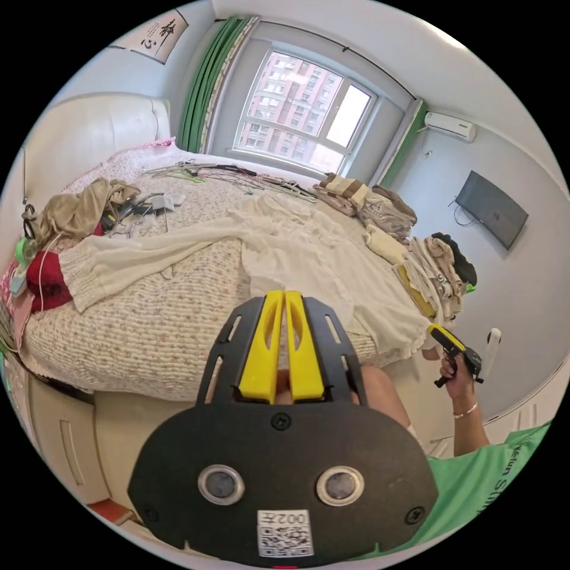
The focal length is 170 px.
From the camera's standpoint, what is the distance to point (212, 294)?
0.968 ft

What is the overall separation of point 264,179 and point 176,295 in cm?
100.8

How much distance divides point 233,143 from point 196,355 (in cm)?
241.0

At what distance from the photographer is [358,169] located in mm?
2100

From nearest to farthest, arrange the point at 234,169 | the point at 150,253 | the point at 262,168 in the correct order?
the point at 150,253 → the point at 234,169 → the point at 262,168

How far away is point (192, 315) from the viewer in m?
0.26

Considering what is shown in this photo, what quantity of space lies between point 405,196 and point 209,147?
9.076ft

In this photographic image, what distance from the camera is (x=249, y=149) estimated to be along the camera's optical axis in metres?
1.73

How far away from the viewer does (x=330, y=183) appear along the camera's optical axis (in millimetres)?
934

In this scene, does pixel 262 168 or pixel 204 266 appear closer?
pixel 204 266

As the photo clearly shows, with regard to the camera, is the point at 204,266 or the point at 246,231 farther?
the point at 246,231

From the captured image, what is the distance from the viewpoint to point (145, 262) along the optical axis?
273 mm

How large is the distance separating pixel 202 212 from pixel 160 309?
39.3 cm

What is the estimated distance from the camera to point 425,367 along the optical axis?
1.06 meters

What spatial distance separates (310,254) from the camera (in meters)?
0.48

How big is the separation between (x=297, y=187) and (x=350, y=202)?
36.7 centimetres

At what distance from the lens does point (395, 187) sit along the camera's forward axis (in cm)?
206.5

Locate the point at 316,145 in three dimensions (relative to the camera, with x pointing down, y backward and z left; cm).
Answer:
(-211.0, -187.7, -42.0)

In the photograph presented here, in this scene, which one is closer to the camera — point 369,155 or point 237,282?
point 237,282

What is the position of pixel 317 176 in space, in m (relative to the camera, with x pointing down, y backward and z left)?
(-1.654, -2.093, -0.437)

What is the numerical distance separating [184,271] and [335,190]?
0.99 m

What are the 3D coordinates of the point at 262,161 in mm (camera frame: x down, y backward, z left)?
(-1663, -1783, 332)

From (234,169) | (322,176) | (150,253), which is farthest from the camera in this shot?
(322,176)
